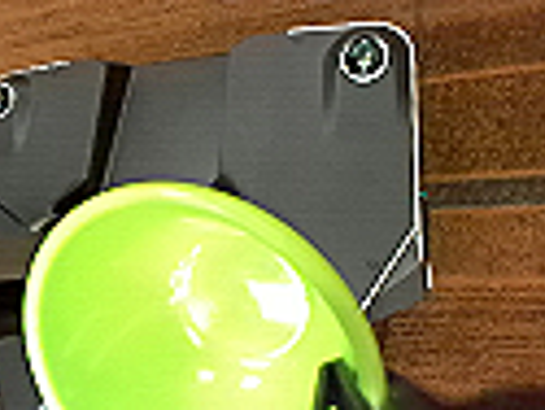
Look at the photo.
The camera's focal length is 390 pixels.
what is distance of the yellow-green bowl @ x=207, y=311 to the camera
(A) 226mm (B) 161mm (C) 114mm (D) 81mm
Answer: (B)
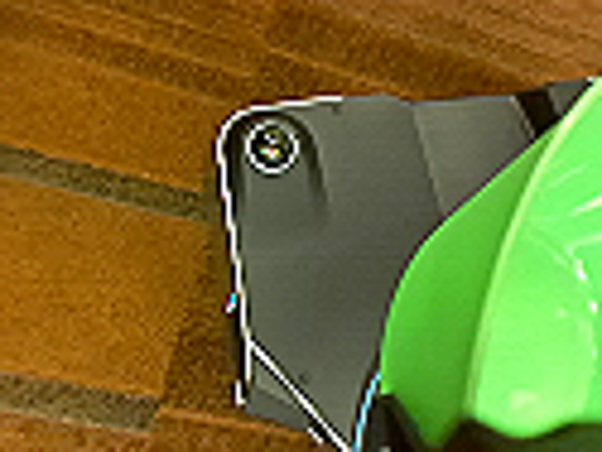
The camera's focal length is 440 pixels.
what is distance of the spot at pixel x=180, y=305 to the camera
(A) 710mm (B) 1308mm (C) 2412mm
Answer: (A)
